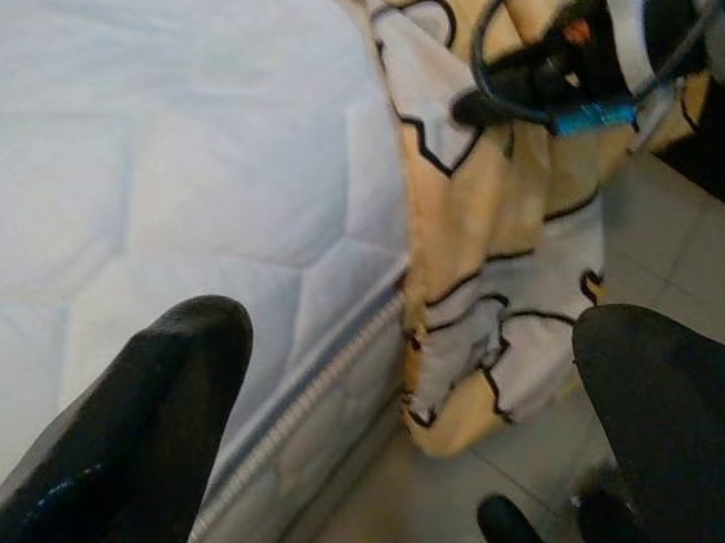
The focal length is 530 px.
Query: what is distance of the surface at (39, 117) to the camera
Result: 0.296 m
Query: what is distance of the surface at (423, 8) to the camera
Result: 0.335 m
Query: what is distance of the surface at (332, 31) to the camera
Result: 0.372 m
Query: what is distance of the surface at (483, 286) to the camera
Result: 0.375 m
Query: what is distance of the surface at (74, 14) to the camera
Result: 0.353 m
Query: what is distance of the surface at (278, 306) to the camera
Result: 0.286 m
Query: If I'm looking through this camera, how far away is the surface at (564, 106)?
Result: 0.269 m
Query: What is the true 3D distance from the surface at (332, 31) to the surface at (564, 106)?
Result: 0.182 m
